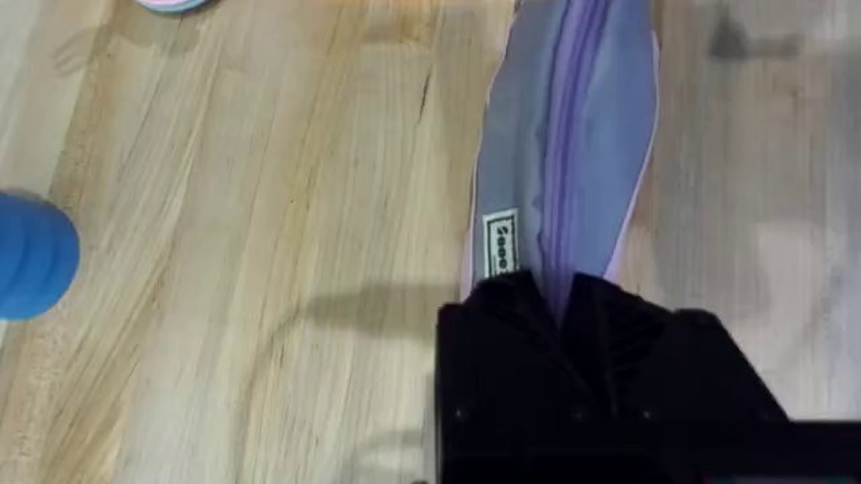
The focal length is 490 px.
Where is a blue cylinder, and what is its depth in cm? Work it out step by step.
Position in the image: (41, 249)
Opposite edges: (39, 202), (39, 313)
Span in the image = 313 - 202 = 111 px
Real span ≈ 6.6 cm
Distance = focal length · real span / span in the image = 490 · 6.6 / 111 = 29.1 cm
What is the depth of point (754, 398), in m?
0.106
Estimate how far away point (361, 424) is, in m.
0.266
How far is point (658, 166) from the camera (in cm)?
27.8
